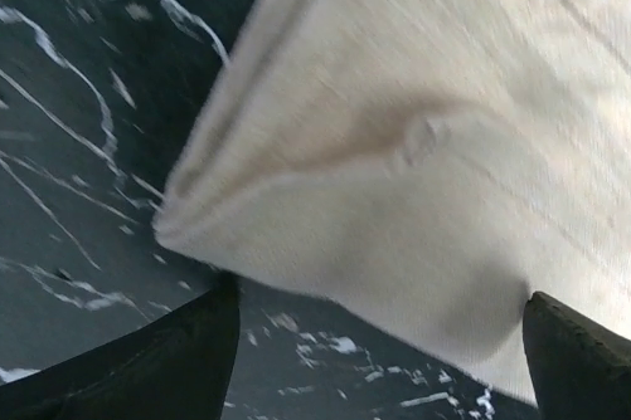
The cloth seen at column 554, row 108 — depth?
Options: 25.3 centimeters | 13.3 centimeters
13.3 centimeters
